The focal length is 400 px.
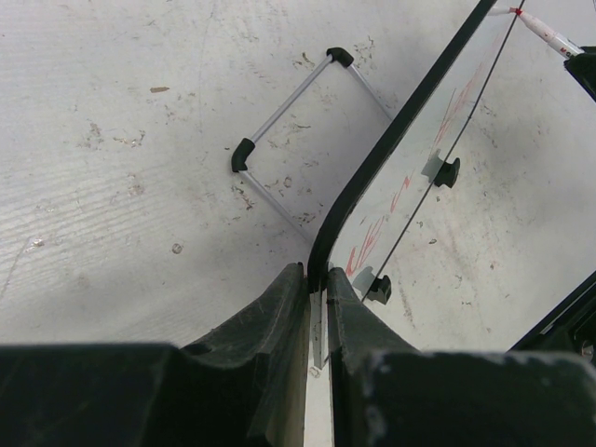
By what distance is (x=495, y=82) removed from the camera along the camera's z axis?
46.6 cm

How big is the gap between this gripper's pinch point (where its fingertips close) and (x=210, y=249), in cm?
15.5

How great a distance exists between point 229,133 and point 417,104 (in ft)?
0.635

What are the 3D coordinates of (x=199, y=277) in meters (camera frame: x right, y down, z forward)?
(-0.067, 0.038, 0.283)

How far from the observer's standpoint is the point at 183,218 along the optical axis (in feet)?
0.925

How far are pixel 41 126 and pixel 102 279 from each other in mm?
97

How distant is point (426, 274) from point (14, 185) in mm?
329

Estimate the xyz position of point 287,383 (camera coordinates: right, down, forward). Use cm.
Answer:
(-0.2, 3.1, 7.7)

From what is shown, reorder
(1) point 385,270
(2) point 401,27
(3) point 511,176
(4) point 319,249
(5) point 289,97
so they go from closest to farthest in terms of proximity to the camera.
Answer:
(4) point 319,249 → (5) point 289,97 → (1) point 385,270 → (2) point 401,27 → (3) point 511,176

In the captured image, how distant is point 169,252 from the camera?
0.275 m

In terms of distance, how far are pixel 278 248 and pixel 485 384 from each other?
0.284m

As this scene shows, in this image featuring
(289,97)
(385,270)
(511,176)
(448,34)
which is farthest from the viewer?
(511,176)

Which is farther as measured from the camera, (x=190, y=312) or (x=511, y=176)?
(x=511, y=176)

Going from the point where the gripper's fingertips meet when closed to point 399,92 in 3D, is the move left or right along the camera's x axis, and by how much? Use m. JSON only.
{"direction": "right", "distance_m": 0.092}

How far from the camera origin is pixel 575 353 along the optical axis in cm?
48.8

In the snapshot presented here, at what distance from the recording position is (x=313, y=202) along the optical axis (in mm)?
332

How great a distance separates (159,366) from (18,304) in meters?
0.250

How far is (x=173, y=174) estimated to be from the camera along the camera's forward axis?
11.08 inches

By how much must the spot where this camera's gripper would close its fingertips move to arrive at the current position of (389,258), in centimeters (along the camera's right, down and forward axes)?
(7.7, 1.3, 21.5)

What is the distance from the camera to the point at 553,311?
0.486 m

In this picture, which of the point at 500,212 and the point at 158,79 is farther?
the point at 500,212

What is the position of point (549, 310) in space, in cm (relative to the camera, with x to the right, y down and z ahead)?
(31.9, 11.0, 48.1)

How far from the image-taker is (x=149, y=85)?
0.918ft

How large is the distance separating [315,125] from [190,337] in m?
0.192

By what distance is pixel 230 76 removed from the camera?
0.308 metres

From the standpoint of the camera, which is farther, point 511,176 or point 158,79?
point 511,176

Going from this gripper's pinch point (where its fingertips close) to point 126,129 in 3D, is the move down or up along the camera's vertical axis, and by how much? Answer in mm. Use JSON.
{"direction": "up", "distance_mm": 79}
